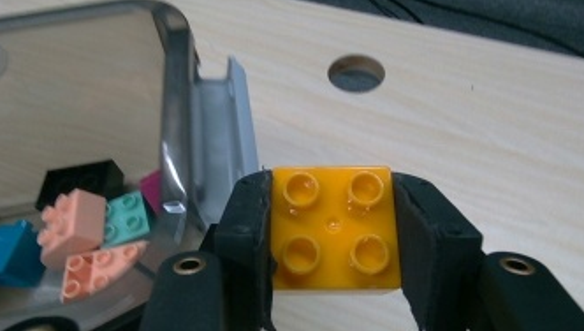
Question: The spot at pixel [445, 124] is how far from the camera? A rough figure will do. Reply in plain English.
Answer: The camera depth at the spot at pixel [445, 124] is 0.30 m.

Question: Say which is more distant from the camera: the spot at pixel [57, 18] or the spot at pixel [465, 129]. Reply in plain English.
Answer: Ranking the spot at pixel [57, 18] and the spot at pixel [465, 129] by depth, the farther comes out as the spot at pixel [465, 129].

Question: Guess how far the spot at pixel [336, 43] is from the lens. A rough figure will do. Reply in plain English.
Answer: The estimated depth of the spot at pixel [336, 43] from the camera is 0.36 m.

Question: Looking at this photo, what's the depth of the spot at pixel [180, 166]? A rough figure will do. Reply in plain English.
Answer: The estimated depth of the spot at pixel [180, 166] from the camera is 0.13 m.

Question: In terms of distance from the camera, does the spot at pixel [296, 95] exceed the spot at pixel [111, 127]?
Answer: yes

